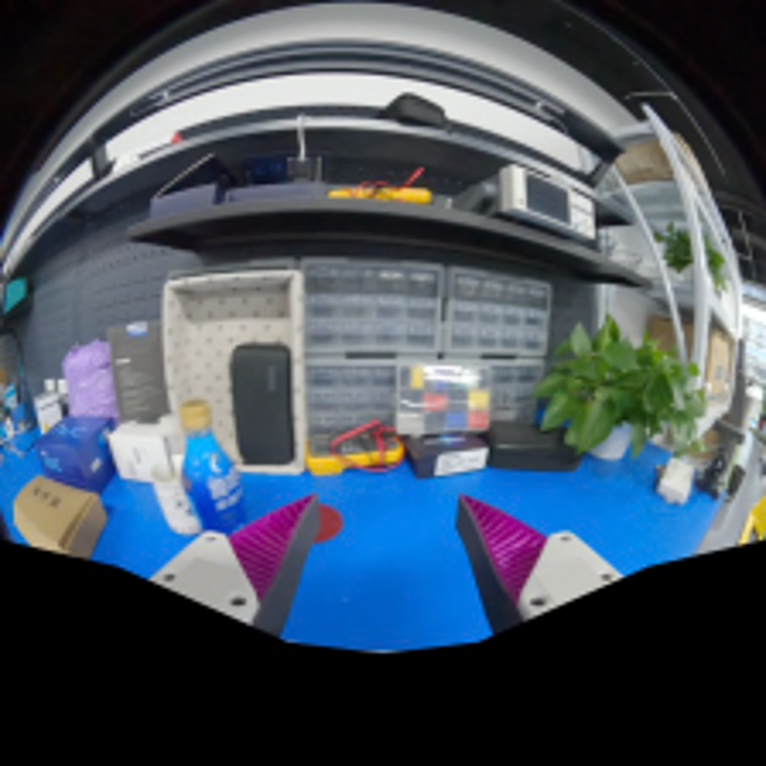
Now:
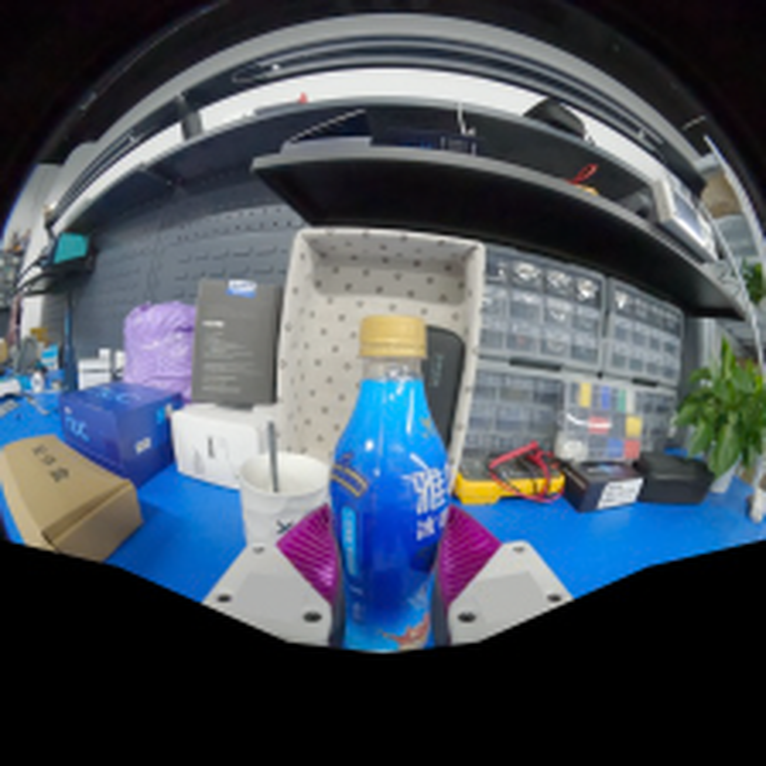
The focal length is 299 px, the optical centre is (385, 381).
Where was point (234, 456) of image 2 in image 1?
[152, 459]
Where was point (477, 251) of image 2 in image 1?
[293, 280]
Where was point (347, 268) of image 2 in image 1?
[207, 300]
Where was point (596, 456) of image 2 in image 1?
[436, 429]
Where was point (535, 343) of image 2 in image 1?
[369, 337]
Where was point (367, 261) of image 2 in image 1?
[221, 293]
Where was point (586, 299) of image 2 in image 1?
[421, 290]
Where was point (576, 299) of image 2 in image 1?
[409, 292]
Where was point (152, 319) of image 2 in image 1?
[82, 361]
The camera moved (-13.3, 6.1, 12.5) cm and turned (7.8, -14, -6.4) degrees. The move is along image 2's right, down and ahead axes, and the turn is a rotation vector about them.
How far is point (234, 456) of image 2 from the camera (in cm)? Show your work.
Match in image 1: (152, 459)
Lens distortion: too large to triangulate
Estimated depth: about 33.9 cm
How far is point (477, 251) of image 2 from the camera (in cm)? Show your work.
Match in image 1: (293, 280)
Lens distortion: too large to triangulate
Estimated depth: about 34.1 cm
